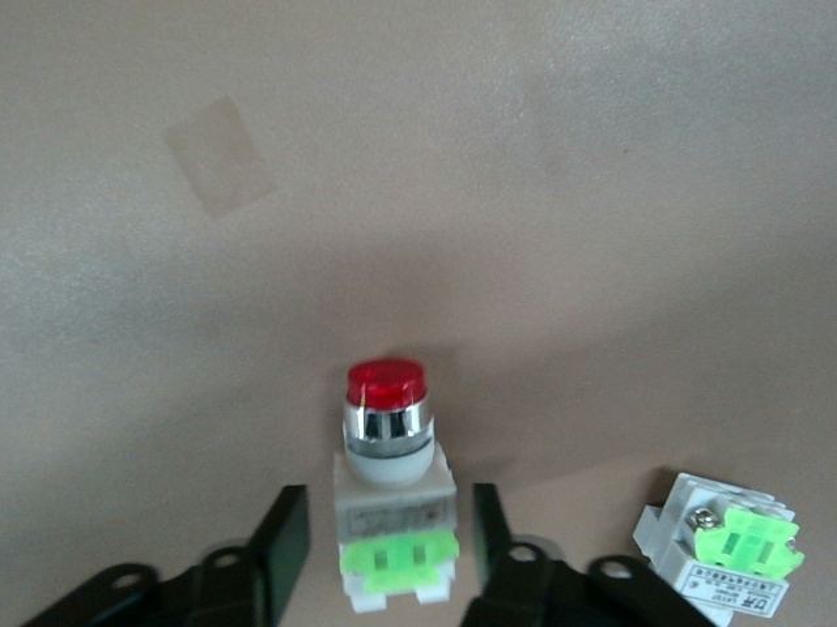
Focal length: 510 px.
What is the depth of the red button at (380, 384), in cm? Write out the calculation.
True size ≈ 2.3 cm
Edge pixels: (348, 384), (425, 384)
Size in the image = 425 − 348 = 77 px
Distance = focal length × true size ÷ size in the image = 510 × 2.3 ÷ 77 = 15.2 cm
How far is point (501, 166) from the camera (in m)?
0.154
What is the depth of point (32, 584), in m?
0.185
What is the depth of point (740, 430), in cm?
17.8
